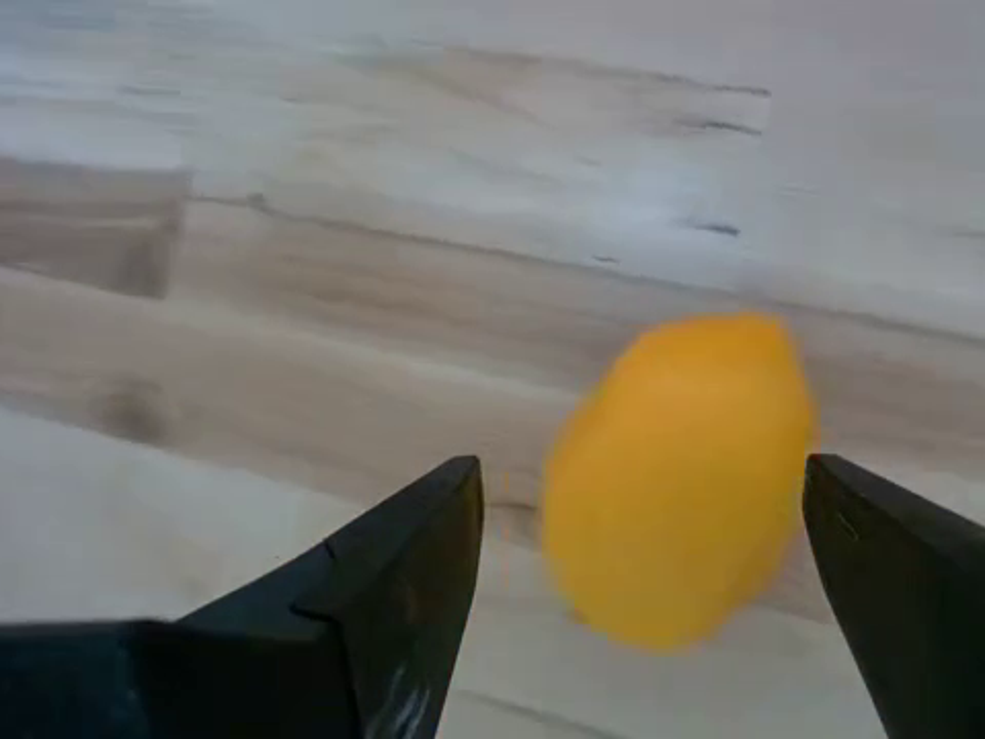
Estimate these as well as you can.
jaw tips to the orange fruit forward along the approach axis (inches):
0.7
